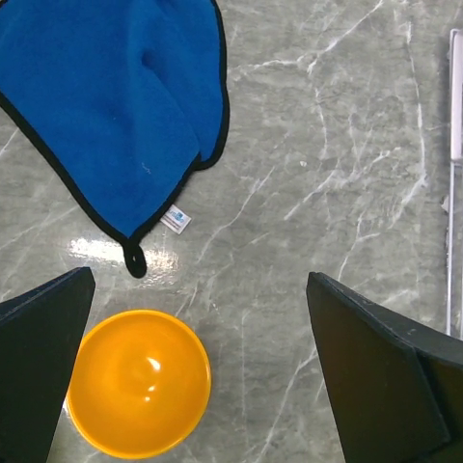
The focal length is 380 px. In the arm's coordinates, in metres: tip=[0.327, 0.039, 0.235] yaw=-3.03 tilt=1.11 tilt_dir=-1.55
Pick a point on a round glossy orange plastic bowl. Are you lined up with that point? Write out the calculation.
Round glossy orange plastic bowl: pixel (139, 381)
Where the gripper would land if it went straight down: (168, 300)
Gap right in the picture: about -0.024 m
Gap up in the picture: about -0.071 m
Picture right, in the arm's axes = (cos(yaw), sin(yaw)) = (cos(-3.03), sin(-3.03)) = (-0.994, -0.111)
Picture up, in the arm's axes = (-sin(yaw), cos(yaw)) = (0.111, -0.994)
Move = gap right * picture right + gap up * picture up = -0.024 * (-0.994, -0.111) + (-0.071) * (0.111, -0.994) = (0.016, 0.073) m
Target = tip + move = (0.327, 0.039) + (0.016, 0.073) = (0.343, 0.112) m
Length of the move = sqrt(0.016^2 + 0.073^2) = 0.075 m
Lined up (within 0.02 m)? 0.075 >= 0.02, so no
